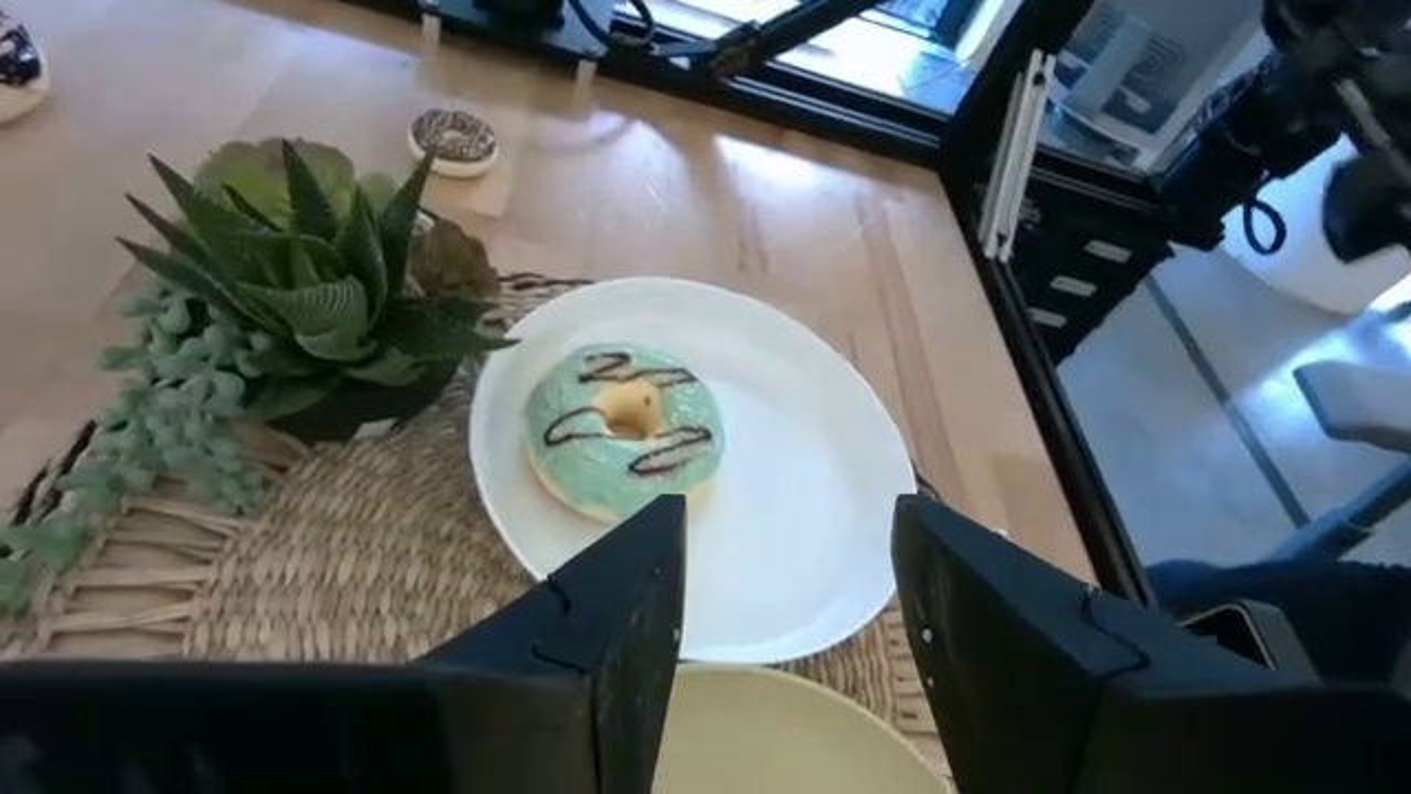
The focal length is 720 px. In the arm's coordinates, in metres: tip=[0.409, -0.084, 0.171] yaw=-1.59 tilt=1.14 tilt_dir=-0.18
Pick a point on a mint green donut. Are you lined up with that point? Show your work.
Mint green donut: pixel (625, 433)
Where the gripper would land if lowered straight down: below the image
Offset right in the image ~ -0.003 m
Offset up in the image ~ 0.133 m
Image right, in the arm's axes = (cos(yaw), sin(yaw)) = (cos(-1.59), sin(-1.59)) = (-0.019, -1.000)
Image up, in the arm's axes = (-sin(yaw), cos(yaw)) = (1.000, -0.019)
Move = offset right * image right + offset up * image up = -0.003 * (-0.019, -1.000) + 0.133 * (1.000, -0.019) = (0.133, 0.000) m
New position = tip + move = (0.409, -0.084) + (0.133, 0.000) = (0.542, -0.084) m
Distance to move = sqrt(0.133**2 + 0.000**2) = 0.133 m
Lined up (within 0.02 m)? 0.133 >= 0.02, so no
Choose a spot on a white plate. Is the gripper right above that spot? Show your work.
White plate: pixel (790, 585)
Where the gripper would land if lowered straight down: below the image
Offset right in the image ~ 0.078 m
Offset up in the image ~ 0.091 m
Image right, in the arm's axes = (cos(yaw), sin(yaw)) = (cos(-1.59), sin(-1.59)) = (-0.019, -1.000)
Image up, in the arm's axes = (-sin(yaw), cos(yaw)) = (1.000, -0.019)
Move = offset right * image right + offset up * image up = 0.078 * (-0.019, -1.000) + 0.091 * (1.000, -0.019) = (0.090, -0.080) m
New position = tip + move = (0.409, -0.084) + (0.090, -0.080) = (0.499, -0.164) m
Distance to move = sqrt(0.090**2 + (-0.080)**2) = 0.120 m
Lined up (within 0.02 m)? 0.120 >= 0.02, so no
